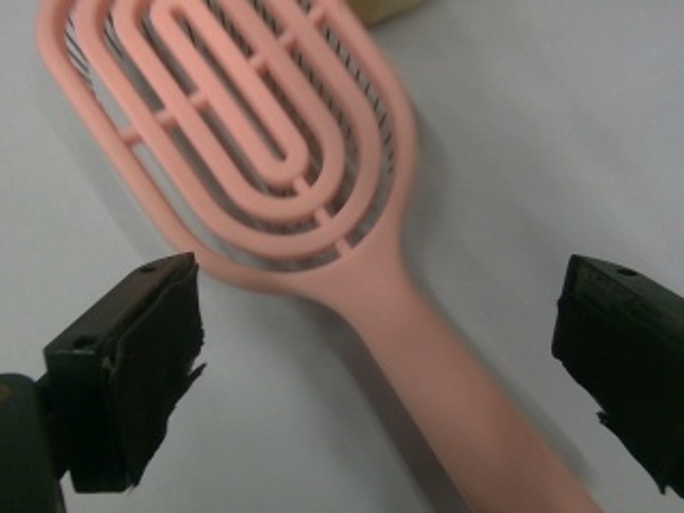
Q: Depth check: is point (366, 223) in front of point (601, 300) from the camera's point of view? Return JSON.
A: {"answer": false}
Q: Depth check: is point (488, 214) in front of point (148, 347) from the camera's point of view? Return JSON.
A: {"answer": false}
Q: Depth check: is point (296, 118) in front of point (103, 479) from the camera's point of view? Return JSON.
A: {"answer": false}
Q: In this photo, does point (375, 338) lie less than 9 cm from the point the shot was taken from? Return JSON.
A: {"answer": false}
